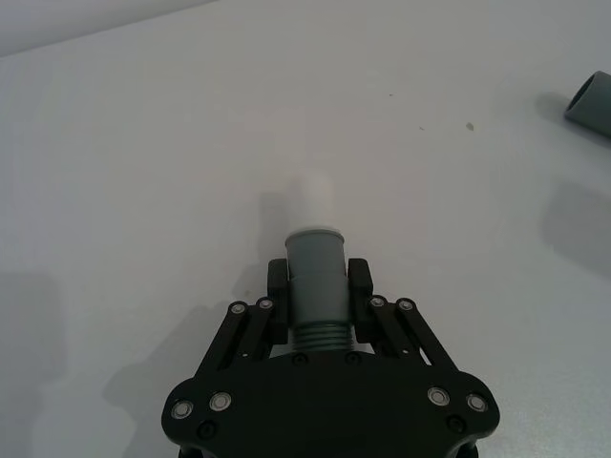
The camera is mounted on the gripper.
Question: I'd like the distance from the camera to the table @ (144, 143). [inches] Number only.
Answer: 9

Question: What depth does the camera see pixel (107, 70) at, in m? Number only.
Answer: 0.26

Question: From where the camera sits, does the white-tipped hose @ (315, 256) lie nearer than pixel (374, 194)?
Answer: yes

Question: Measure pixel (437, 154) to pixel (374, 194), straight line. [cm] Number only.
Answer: 5

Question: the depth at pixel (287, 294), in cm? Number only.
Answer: 15

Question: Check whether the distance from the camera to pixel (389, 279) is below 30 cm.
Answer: yes

